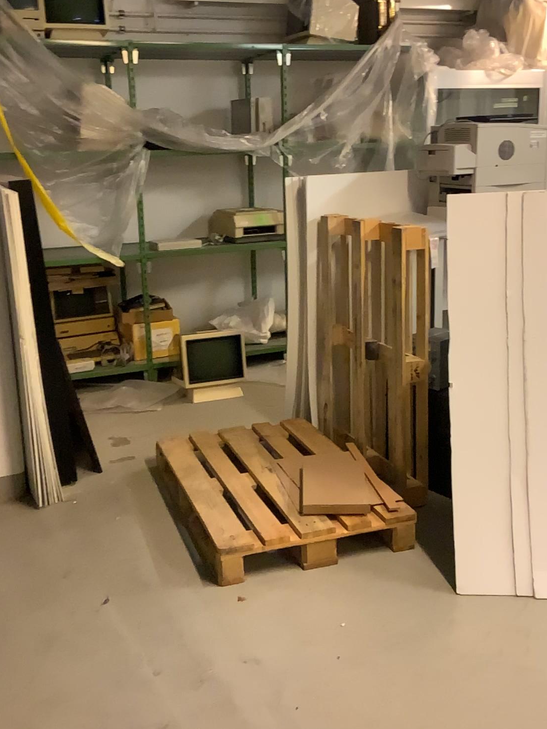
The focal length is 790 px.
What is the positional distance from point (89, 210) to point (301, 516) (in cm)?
269

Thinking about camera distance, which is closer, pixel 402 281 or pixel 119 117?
pixel 402 281

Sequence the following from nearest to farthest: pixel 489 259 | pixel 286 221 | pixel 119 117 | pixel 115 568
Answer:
pixel 489 259, pixel 115 568, pixel 286 221, pixel 119 117

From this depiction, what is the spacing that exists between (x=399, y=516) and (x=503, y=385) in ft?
2.22

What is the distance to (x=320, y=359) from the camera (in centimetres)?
417

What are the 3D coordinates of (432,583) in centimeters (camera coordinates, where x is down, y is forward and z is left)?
(77, 286, -56)

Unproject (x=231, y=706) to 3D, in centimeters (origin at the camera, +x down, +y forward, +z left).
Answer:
(96, 228, 12)

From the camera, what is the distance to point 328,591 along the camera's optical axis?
2.83 m

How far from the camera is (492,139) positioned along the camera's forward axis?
3728 mm

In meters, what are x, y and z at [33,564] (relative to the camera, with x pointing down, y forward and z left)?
(0.76, 3.07, 0.92)

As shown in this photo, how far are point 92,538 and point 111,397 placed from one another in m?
1.77

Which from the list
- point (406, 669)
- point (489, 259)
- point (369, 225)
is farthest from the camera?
point (369, 225)

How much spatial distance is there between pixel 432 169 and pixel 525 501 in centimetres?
174

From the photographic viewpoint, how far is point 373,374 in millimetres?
3752

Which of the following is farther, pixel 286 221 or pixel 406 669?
pixel 286 221

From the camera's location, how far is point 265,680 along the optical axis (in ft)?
7.80

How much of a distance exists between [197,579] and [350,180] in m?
2.09

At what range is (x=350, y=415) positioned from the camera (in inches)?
156

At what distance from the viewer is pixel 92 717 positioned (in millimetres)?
2256

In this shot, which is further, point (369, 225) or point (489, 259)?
point (369, 225)

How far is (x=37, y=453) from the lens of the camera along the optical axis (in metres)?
3.52

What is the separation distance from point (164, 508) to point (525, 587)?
1526mm

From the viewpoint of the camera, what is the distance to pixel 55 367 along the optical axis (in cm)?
353
